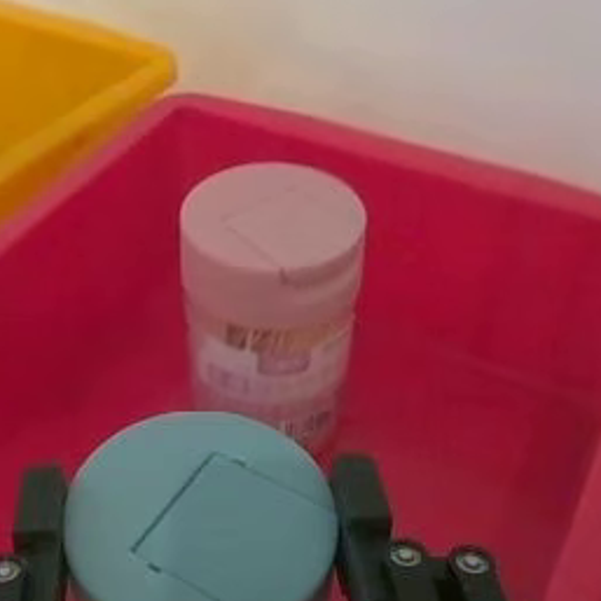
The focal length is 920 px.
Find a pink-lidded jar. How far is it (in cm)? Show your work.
Location: (270, 230)
Edge pixels: (186, 296), (354, 312)
Span in pixels = √((354 - 186)² + (312 - 296)²) = 169 px
True span ≈ 4.4 cm
Distance = focal length · true span / span in pixels = 920 · 4.4 / 169 = 24.0 cm
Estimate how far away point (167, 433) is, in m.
0.179
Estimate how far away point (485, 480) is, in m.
0.272
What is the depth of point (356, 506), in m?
0.161
